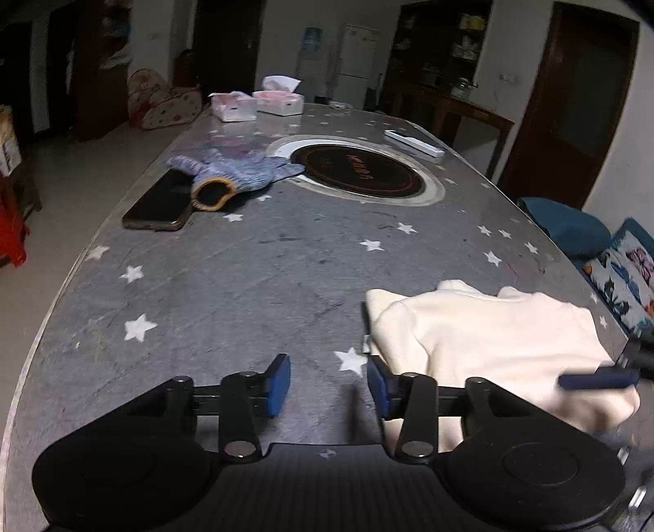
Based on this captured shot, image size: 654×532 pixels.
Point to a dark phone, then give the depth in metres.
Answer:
(159, 201), 0.303 metres

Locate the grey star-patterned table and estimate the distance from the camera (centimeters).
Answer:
(245,278), 24.7 centimeters

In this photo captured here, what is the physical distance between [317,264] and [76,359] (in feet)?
0.724

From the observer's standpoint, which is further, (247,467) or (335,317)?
(335,317)

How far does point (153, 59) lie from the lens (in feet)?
8.075

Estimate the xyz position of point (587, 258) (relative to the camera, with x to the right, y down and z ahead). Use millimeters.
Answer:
(1312, -149, 1118)

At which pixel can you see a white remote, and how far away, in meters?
(413,141), 0.655 meters

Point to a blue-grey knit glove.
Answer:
(233, 172)

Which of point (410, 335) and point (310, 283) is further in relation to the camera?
point (310, 283)

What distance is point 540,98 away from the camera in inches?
61.55

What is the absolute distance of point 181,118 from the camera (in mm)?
2555

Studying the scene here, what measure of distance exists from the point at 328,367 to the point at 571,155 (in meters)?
2.472

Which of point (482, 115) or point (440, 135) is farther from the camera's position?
point (440, 135)

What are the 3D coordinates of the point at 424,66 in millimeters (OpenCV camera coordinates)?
(1377, -3181, 3339)

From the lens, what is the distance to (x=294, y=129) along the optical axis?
608 millimetres

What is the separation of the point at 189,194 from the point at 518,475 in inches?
14.51

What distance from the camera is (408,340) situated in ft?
0.649

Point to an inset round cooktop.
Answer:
[355, 167]

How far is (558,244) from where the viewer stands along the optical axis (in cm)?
103.0

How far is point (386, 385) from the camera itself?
0.101 m

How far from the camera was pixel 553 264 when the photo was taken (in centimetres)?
38.2

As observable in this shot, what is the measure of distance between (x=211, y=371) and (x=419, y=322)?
0.481 ft

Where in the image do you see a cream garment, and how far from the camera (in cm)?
(486, 343), 20.6 cm
